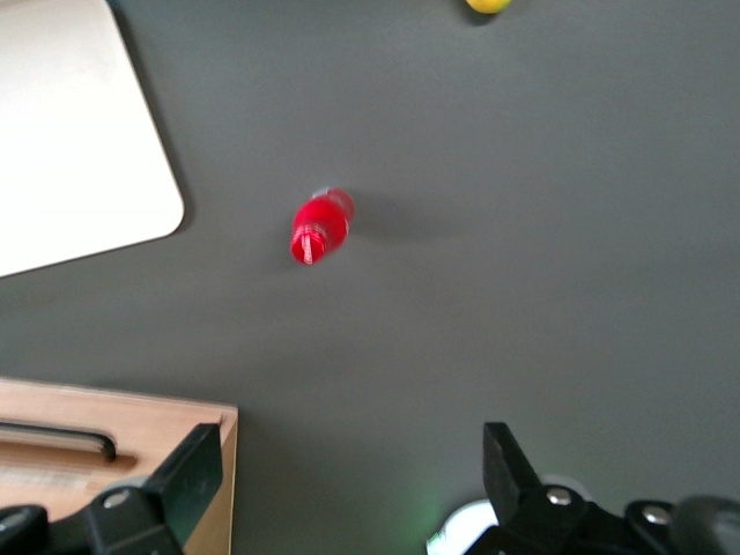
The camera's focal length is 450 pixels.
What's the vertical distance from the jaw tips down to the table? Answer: 14.9 inches
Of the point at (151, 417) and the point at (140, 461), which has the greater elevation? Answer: the point at (140, 461)
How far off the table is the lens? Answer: 20.1 inches
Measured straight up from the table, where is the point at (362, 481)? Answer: 0.0 inches
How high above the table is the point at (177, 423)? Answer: 1.7 inches
